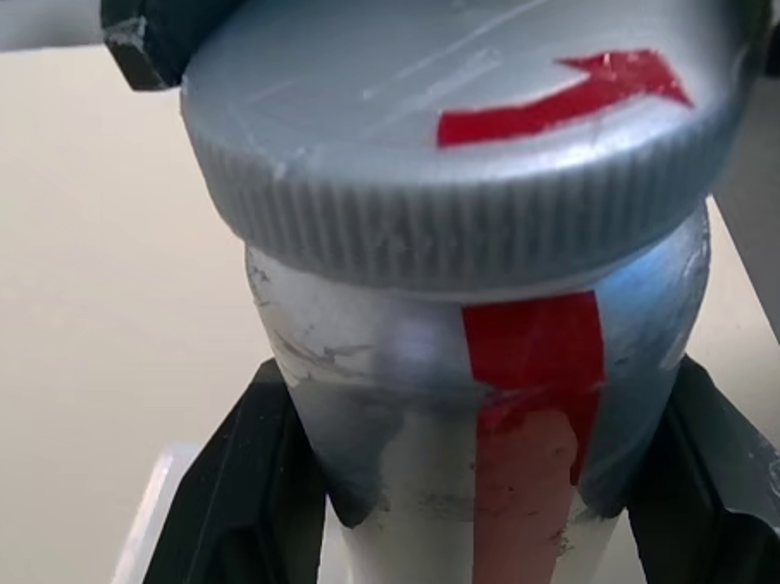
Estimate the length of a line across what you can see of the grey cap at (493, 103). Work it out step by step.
Physical size ≈ 5.6 cm
Endpoints: (189, 135), (744, 77)
Size in the image = sqrt((744 - 189)^2 + (135 - 77)^2) = 558 px
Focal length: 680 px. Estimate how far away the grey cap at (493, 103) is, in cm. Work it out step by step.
Depth = focal length * physical size / size in the image = 680 * 5.6 / 558 = 6.8 cm
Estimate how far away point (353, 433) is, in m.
0.089
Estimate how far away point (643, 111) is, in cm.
6.0
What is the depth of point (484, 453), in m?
0.084
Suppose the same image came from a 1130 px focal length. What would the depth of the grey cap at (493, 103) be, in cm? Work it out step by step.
Depth = focal length * physical size / size in the image = 1130 * 5.6 / 558 = 11.3 cm
